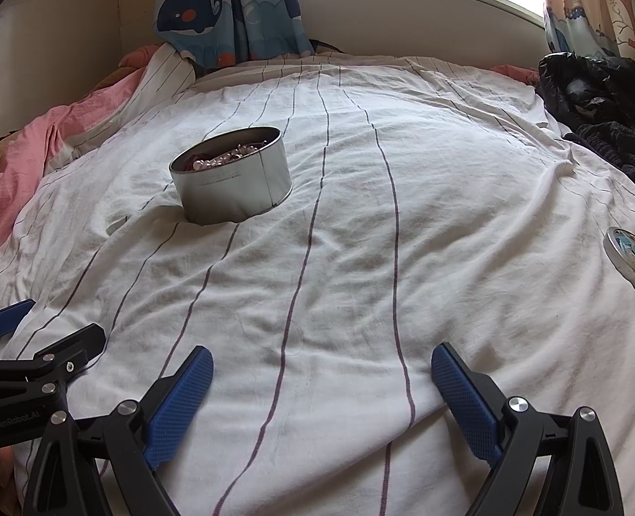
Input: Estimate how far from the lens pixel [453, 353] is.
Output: roughly 9.4 centimeters
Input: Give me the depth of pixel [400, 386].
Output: roughly 10.1 centimeters
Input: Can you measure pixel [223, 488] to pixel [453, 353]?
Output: roughly 9.7 centimeters
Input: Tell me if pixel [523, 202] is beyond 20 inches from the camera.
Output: nope
